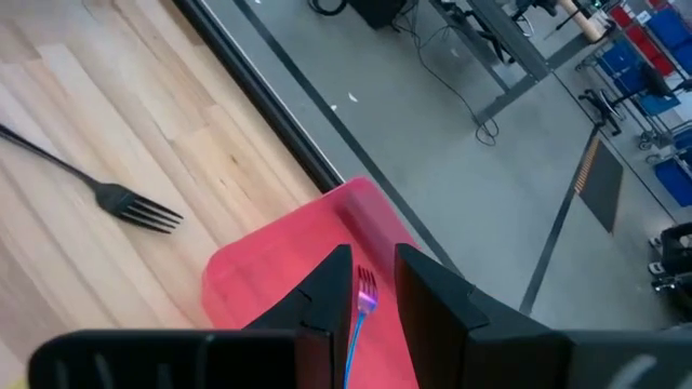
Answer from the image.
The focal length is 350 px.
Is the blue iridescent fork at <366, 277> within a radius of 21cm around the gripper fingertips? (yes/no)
no

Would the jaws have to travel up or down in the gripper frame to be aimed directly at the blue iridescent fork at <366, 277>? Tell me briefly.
Move down.

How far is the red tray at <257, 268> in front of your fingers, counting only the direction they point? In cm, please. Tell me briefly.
About 18.1cm along the axis.

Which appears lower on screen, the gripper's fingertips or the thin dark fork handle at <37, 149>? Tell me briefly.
In the photo, the gripper's fingertips appear lower than the thin dark fork handle at <37, 149>.

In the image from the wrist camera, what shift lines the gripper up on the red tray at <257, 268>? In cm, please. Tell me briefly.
Slide 8.9cm left and 11.9cm down.

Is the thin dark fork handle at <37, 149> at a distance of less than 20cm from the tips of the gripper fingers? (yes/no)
no

